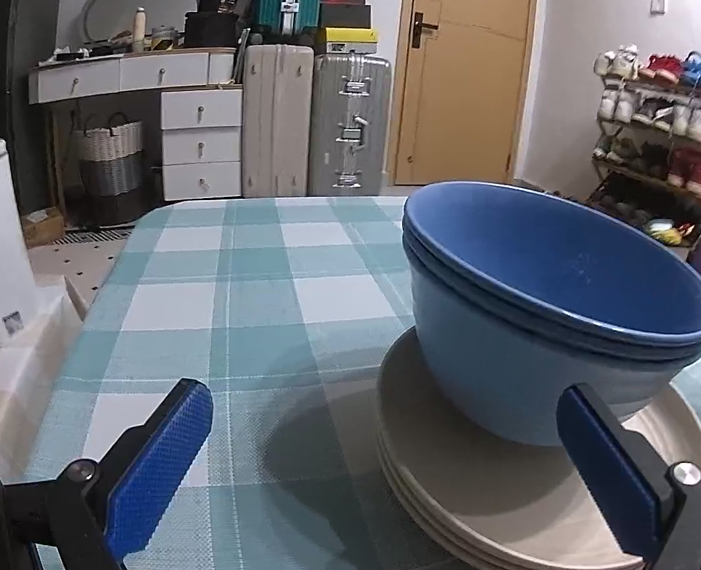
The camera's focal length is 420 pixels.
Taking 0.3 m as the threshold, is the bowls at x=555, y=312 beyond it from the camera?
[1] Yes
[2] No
2

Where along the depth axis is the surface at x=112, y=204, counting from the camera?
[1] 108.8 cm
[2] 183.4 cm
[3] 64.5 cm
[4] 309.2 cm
2

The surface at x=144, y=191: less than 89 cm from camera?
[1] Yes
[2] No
2

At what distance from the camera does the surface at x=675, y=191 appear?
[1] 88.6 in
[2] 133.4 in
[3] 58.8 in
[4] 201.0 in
3

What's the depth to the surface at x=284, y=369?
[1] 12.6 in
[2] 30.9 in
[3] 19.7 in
1

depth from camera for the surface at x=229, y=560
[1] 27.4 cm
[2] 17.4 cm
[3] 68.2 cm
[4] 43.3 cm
2

